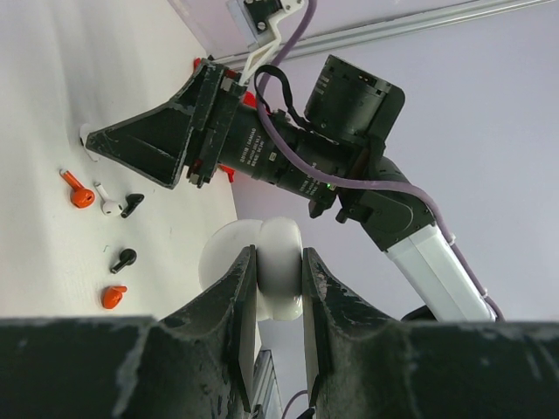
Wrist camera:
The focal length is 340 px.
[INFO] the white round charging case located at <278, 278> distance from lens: 14.0 cm
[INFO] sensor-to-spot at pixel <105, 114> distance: 33.4 cm
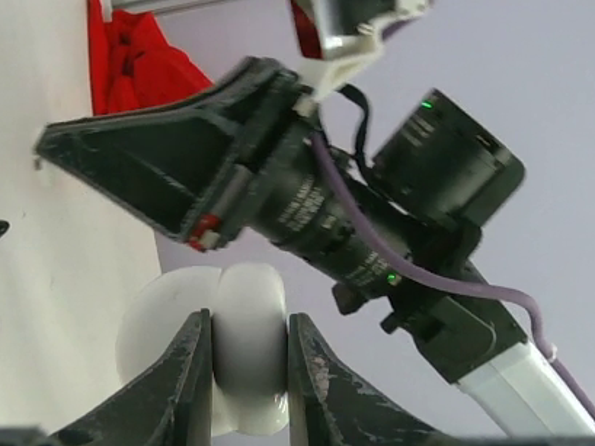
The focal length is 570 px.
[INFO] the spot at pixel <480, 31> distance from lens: 86.3 cm
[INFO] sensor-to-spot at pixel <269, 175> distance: 27.7 cm
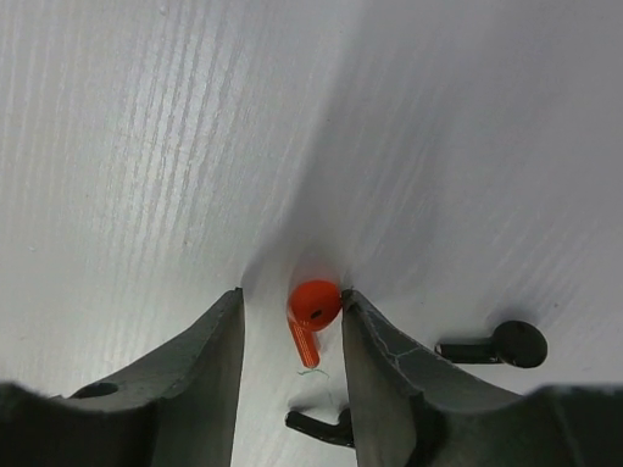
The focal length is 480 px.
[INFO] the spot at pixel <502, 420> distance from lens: 4.1 cm
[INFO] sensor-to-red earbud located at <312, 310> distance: 14.6 cm
